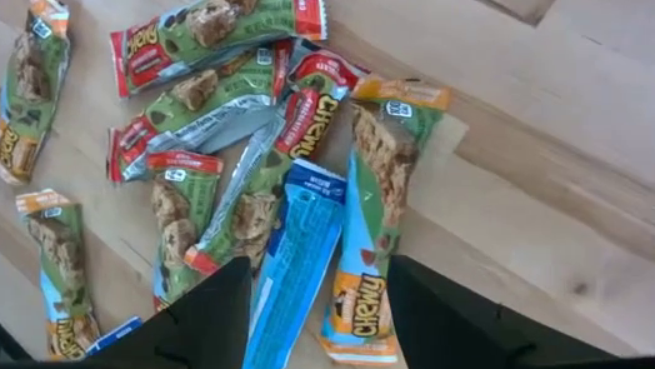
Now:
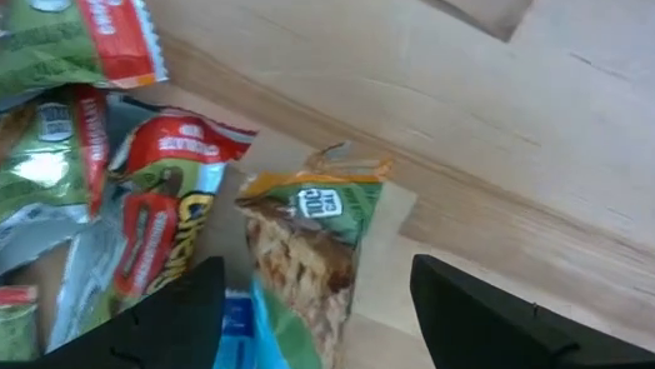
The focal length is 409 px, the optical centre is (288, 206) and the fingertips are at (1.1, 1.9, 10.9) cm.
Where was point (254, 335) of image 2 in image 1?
[345, 201]
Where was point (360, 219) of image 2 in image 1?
[423, 125]
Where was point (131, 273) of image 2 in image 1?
[284, 138]
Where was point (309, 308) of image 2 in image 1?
[381, 169]
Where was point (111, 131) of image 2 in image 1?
[291, 61]
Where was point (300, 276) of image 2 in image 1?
[378, 147]
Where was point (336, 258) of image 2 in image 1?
[403, 140]
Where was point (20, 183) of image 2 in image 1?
[241, 81]
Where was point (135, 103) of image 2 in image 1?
[308, 45]
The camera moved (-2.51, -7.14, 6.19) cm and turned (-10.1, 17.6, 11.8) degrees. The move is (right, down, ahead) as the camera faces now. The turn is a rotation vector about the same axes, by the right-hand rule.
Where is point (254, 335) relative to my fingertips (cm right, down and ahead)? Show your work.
Match in image 1: (345, 201)
Lens distortion: small
Corrected for the turn = (345, 201) rotated by (10.1, -17.6, -11.8) degrees = (209, 129)
Disparity in y = 129 - 335 = -206 px
Pixels from centre = 129 - 206 = -77 px
Depth = (focal length * move down - pixels from centre * move ahead) / disparity = (409 * (-7.14) - (-77) * 6.19) / (-206) = (-2920.26 - (-476.63)) / (-206) = -2443.63 / (-206) = 11.9 cm
Right of the camera = (x - centre x) * depth / focal length = (254 - 288) * 11.9 / 409 = -1.0 cm
Down from the camera = (y - centre y) * depth / focal length = (335 - 206) * 11.9 / 409 = 3.8 cm
From the fingertips = (right, down, depth) - fingertips = (-1.0, 3.8, 11.9) - (1.1, 1.9, 10.9) = (-2.1, 1.9, 1.0) cm
Between the fingers? no
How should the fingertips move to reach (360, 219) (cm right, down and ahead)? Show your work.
Match in image 1: (423, 125)
Lens distortion: small
Corrected for the turn = (423, 125) rotated by (10.1, -17.6, -11.8) degrees = (270, 38)
Disparity in y = 38 - 219 = -181 px
Pixels from centre = 38 - 206 = -168 px
Depth = (focal length * move down - pixels from centre * move ahead) / disparity = (409 * (-7.14) - (-168) * 6.19) / (-181) = (-2920.26 - (-1039.92)) / (-181) = -1880.34 / (-181) = 10.4 cm
Right of the camera = (x - centre x) * depth / focal length = (360 - 288) * 10.4 / 409 = 1.8 cm
Down from the camera = (y - centre y) * depth / focal length = (219 - 206) * 10.4 / 409 = 0.3 cm
From the fingertips = (right, down, depth) - fingertips = (1.8, 0.3, 10.4) - (1.1, 1.9, 10.9) = (0.7, -1.6, -0.5) cm
Between the fingers? maybe
